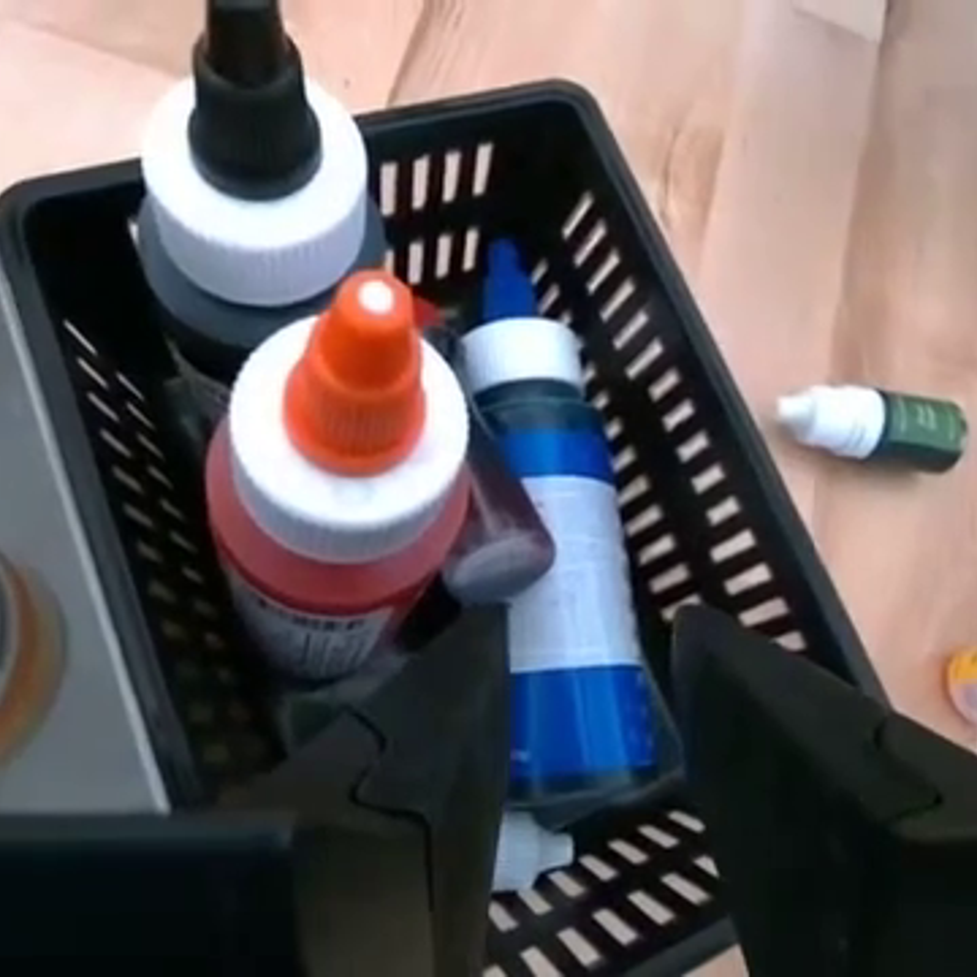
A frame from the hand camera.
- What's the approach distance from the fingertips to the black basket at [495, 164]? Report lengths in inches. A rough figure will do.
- I'd say 4 in.
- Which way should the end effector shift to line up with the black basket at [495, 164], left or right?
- Left, no doubt.
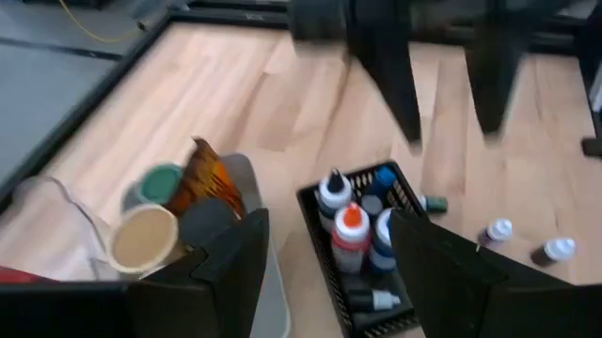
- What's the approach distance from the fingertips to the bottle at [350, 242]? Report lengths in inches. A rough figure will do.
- I'd say 5 in.
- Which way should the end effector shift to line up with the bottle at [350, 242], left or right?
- Right, no doubt.
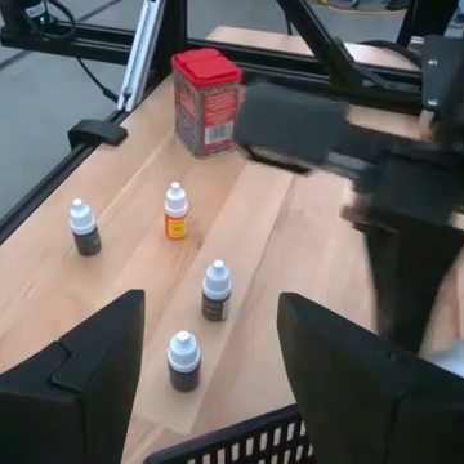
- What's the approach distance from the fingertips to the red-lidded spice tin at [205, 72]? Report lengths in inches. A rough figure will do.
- I'd say 12 in.
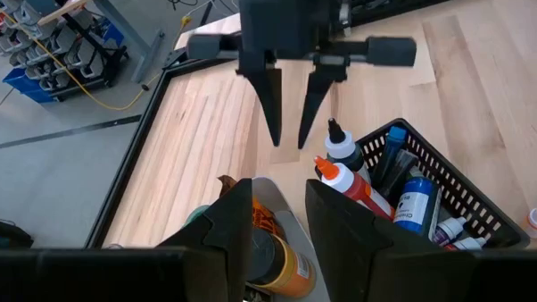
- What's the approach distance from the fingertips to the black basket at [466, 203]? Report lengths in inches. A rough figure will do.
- I'd say 5 in.
